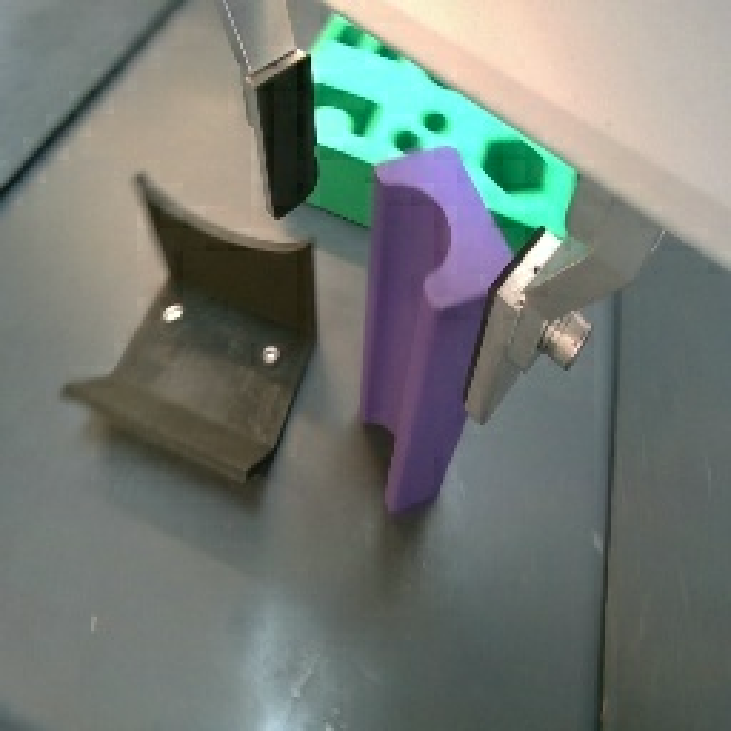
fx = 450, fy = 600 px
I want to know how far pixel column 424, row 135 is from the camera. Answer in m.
Depth: 0.343 metres.
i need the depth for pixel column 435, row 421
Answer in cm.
Roughly 20.5 centimetres from the viewpoint.
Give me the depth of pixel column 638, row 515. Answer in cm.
Approximately 25.7 centimetres.
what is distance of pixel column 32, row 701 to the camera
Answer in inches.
Close to 8.8 inches.
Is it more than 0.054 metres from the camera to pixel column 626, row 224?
Yes.
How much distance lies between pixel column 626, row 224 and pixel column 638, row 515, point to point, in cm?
I'd say 22.6 centimetres.
